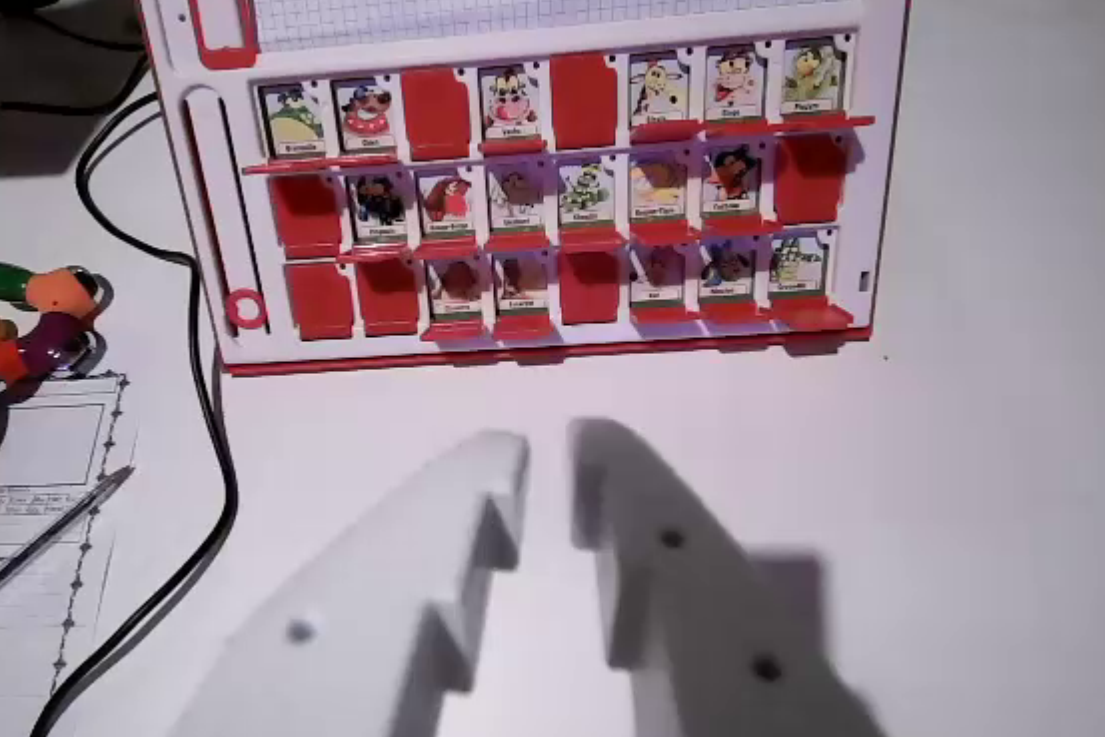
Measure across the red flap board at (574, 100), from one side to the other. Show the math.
Real size ~ 2.7 cm
Opposite edges: (552, 102), (615, 98)
Size in pixels = sqrt((615 - 552)**2 + (102 - 98)**2) = 63 px
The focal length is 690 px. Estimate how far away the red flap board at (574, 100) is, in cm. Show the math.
Depth = focal length * real size / size in pixels = 690 * 2.7 / 63 = 29.6 cm
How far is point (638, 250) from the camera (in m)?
0.31
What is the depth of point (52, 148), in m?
0.42
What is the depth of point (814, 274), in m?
0.31
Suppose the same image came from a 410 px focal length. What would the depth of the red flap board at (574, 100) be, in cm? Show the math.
Depth = focal length * real size / size in pixels = 410 * 2.7 / 63 = 17.6 cm
